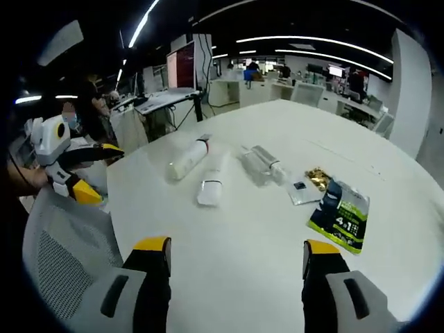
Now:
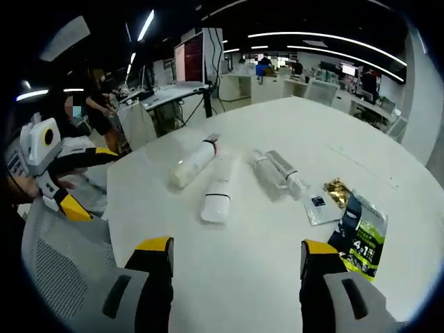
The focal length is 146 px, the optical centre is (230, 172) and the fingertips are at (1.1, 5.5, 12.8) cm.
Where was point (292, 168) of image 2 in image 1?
[275, 159]
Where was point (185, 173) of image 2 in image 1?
[182, 167]
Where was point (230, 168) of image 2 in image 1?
[221, 162]
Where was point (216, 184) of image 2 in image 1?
[209, 173]
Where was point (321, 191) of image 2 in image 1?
[302, 178]
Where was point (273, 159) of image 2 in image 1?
[258, 152]
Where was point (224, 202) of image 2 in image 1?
[217, 187]
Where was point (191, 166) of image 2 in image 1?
[187, 161]
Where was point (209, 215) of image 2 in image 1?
[204, 199]
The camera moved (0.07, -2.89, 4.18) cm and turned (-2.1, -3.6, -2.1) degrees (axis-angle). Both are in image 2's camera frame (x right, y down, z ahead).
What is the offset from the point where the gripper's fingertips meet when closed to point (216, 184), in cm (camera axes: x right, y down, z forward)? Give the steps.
Same point in image 1: (209, 173)
Lens distortion: small
With the camera's turn undone = (209, 173) rotated by (2.1, 3.6, 2.1) degrees = (218, 167)
Shift in y = 167 - 184 = -17 px
Pixels from centre = 167 - 172 = -5 px
Depth = (focal length × move down - pixels from centre × move ahead) / shift = (146 × (-2.89) - (-5) × 4.18) / (-17) = (-421.94 - (-20.9)) / (-17) = -401.04 / (-17) = 23.6 cm
Right of the camera = (x - centre x) × depth / focal length = (216 - 230) × 23.6 / 146 = -2.3 cm
Down from the camera = (y - centre y) × depth / focal length = (184 - 172) × 23.6 / 146 = 1.9 cm
Offset = (right, down, depth) - fingertips = (-2.3, 1.9, 23.6) - (1.1, 5.5, 12.8) = (-3.4, -3.6, 10.8) cm
Is that point where the fingertips would close? no
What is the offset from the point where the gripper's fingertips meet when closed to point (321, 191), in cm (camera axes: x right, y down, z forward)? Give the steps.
Same point in image 1: (302, 178)
Lens distortion: too large to triangulate
Depth by eye ≈ 24.3 cm
Right of the camera ≈ 17.6 cm
Down from the camera ≈ 3.7 cm
Offset = (right, down, depth) - fingertips = (17.6, 3.7, 24.3) - (1.1, 5.5, 12.8) = (16.5, -1.8, 11.5) cm
Is that point where the fingertips would close? no
